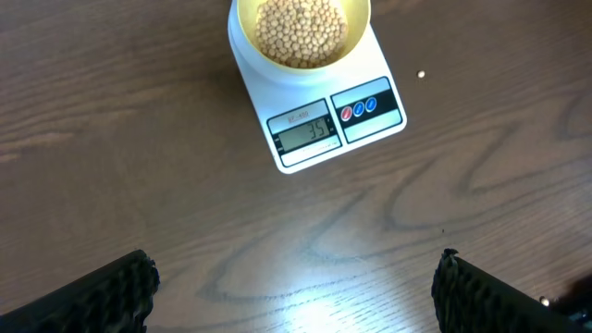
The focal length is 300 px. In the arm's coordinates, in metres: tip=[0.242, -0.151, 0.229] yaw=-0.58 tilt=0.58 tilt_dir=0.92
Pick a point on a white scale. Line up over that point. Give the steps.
White scale: at (327, 111)
Going straight down, the gripper lands at: (286, 223)
Offset right in the picture ≈ 0.041 m
Offset up in the picture ≈ 0.119 m
Picture right, in the arm's axes = (cos(yaw), sin(yaw)) = (cos(-0.58), sin(-0.58)) = (0.836, -0.548)
Picture up, in the arm's axes = (-sin(yaw), cos(yaw)) = (0.548, 0.836)
Move = offset right * picture right + offset up * picture up = 0.041 * (0.836, -0.548) + 0.119 * (0.548, 0.836) = (0.099, 0.077) m
Target = tip + move = (0.242, -0.151) + (0.099, 0.077) = (0.341, -0.074) m
Length of the move = sqrt(0.099^2 + 0.077^2) = 0.125 m
Lined up before moving (within 0.02 m)? 0.125 >= 0.02, so no
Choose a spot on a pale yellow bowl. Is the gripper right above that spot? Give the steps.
Pale yellow bowl: at (356, 18)
Going straight down, the gripper lands at: (286, 223)
Offset right in the picture ≈ 0.063 m
Offset up in the picture ≈ 0.200 m
Picture right, in the arm's axes = (cos(yaw), sin(yaw)) = (cos(-0.58), sin(-0.58)) = (0.836, -0.548)
Picture up, in the arm's axes = (-sin(yaw), cos(yaw)) = (0.548, 0.836)
Move = offset right * picture right + offset up * picture up = 0.063 * (0.836, -0.548) + 0.200 * (0.548, 0.836) = (0.162, 0.133) m
Target = tip + move = (0.242, -0.151) + (0.162, 0.133) = (0.404, -0.018) m
Length of the move = sqrt(0.162^2 + 0.133^2) = 0.210 m
Lined up (within 0.02 m)? 0.210 >= 0.02, so no
